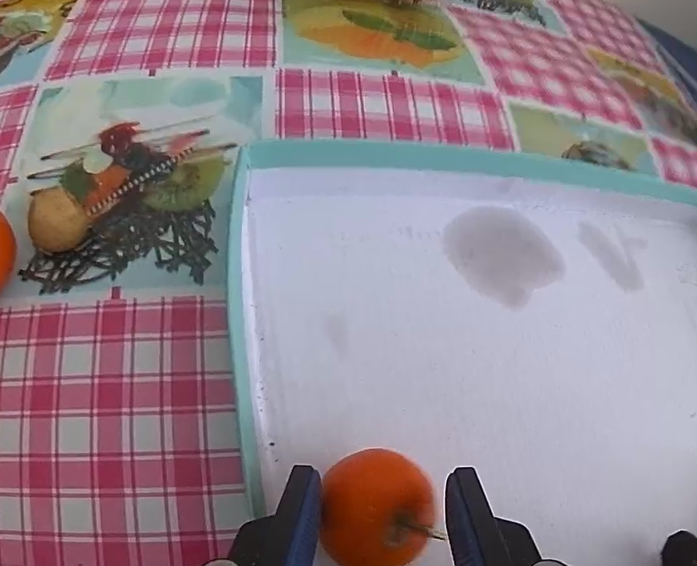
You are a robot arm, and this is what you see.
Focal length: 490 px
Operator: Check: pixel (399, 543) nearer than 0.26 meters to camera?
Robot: Yes
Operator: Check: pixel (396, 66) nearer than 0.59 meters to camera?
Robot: Yes
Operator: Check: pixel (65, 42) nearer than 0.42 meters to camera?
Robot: Yes
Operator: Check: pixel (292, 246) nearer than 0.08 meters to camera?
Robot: No
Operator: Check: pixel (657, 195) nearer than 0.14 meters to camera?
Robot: No
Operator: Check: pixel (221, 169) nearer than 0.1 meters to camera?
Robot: No
